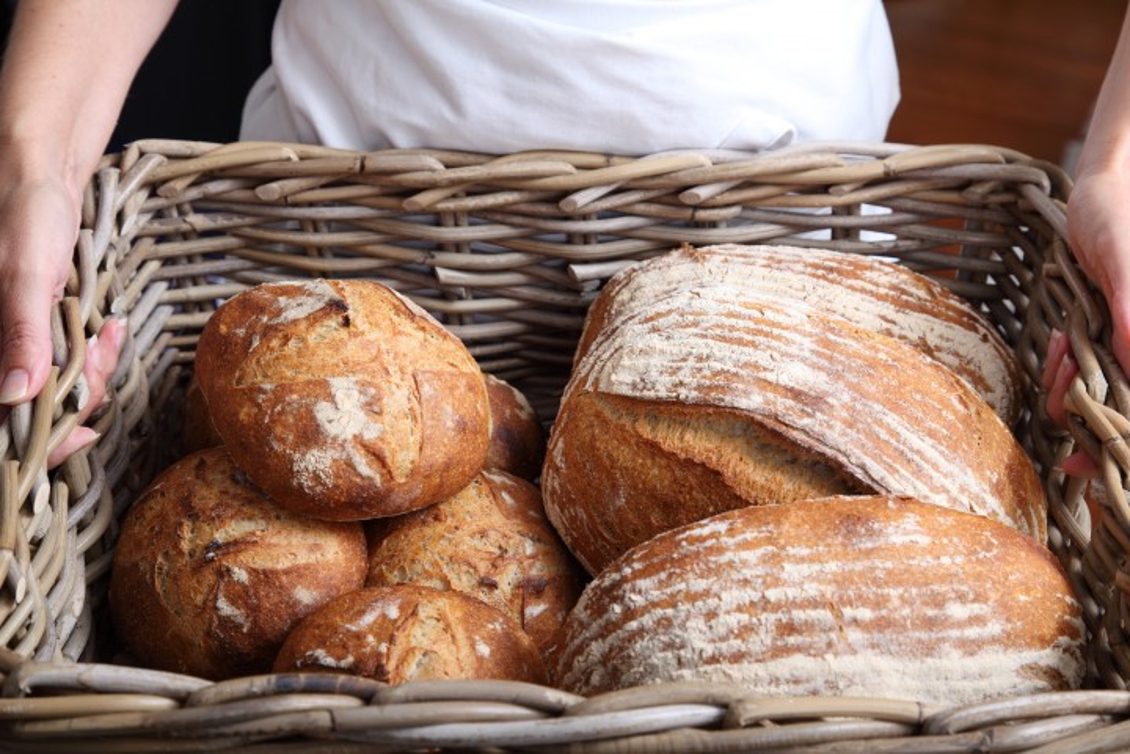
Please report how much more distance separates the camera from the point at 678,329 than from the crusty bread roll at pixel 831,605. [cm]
15.6
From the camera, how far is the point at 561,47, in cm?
119.9
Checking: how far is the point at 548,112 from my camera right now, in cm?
122.0
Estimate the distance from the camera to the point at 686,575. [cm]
92.2
